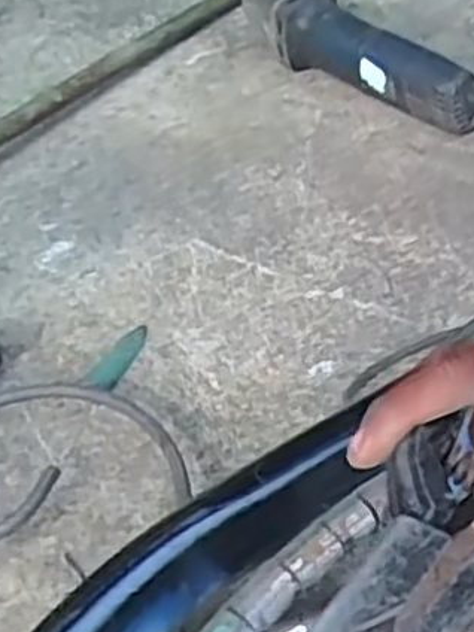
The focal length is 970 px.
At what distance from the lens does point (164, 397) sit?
0.646 m

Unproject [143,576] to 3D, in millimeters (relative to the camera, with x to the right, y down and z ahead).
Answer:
(-39, 111, 425)

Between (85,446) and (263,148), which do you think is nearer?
(85,446)

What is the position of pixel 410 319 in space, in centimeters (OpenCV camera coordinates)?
(12.1, 0.3, 67.1)

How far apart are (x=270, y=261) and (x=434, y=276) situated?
0.125 m

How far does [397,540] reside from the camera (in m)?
0.289

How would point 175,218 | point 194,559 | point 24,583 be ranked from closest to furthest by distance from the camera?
point 194,559
point 24,583
point 175,218

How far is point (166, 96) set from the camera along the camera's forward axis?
0.947 m

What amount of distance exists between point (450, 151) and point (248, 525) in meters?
0.484

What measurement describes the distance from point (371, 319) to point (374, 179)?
0.573 ft

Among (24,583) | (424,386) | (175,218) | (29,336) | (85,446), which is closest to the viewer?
(424,386)

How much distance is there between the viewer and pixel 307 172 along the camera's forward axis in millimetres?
825

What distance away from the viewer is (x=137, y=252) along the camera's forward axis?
0.765 meters

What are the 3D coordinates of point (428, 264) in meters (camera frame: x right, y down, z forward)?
(0.143, -0.039, 0.716)

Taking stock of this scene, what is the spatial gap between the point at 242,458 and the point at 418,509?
307 millimetres

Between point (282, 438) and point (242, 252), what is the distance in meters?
0.190

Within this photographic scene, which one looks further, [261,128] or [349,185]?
[261,128]

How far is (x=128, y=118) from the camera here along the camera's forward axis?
0.920m

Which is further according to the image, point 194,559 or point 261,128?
point 261,128

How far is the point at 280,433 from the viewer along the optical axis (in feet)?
2.011

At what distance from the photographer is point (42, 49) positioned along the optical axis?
105.5 cm

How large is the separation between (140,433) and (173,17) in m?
0.587

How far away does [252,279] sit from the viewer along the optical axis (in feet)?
2.388
